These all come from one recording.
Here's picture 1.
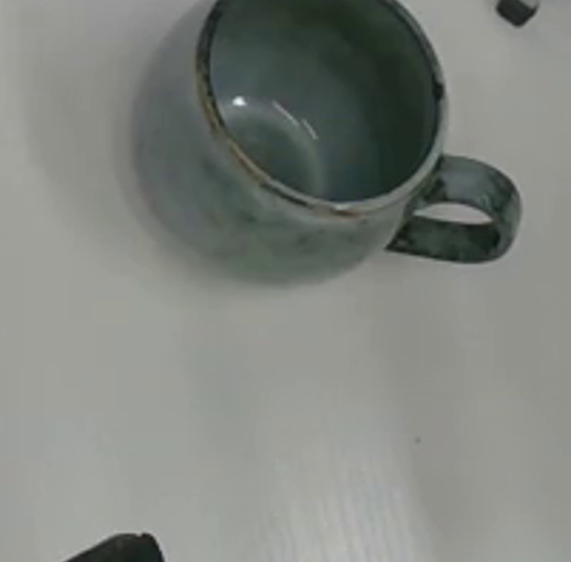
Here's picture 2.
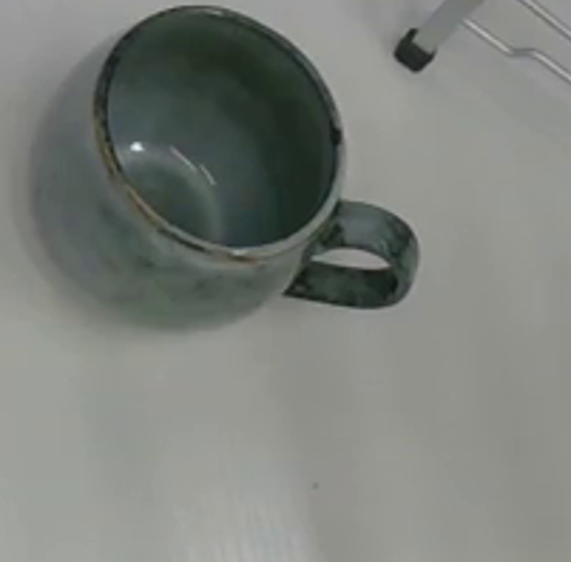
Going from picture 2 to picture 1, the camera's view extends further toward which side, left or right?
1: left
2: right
1
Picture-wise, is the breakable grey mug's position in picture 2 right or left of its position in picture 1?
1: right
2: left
2
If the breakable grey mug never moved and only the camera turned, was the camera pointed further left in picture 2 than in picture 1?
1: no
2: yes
1
